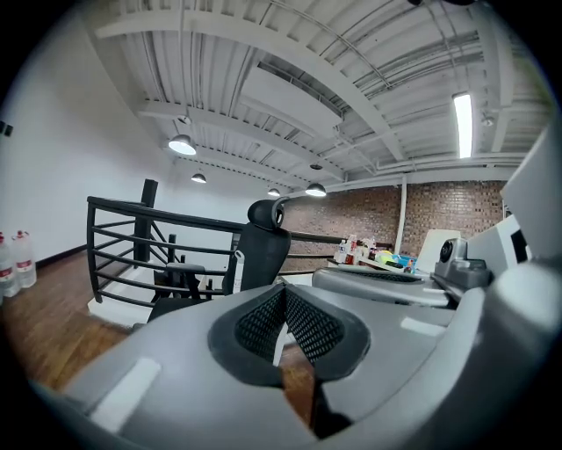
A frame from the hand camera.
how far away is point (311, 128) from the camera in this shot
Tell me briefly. 6.6 feet or so.
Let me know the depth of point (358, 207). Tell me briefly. Around 11.5 feet.
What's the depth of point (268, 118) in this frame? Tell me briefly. Depth: 7.4 feet.
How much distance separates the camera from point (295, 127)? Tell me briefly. I'd estimate 6.5 feet.
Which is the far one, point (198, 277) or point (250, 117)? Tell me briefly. That would be point (198, 277).
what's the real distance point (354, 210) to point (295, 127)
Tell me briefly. The distance is about 9.3 feet.
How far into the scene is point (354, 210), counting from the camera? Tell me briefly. It's roughly 11.9 feet from the lens.
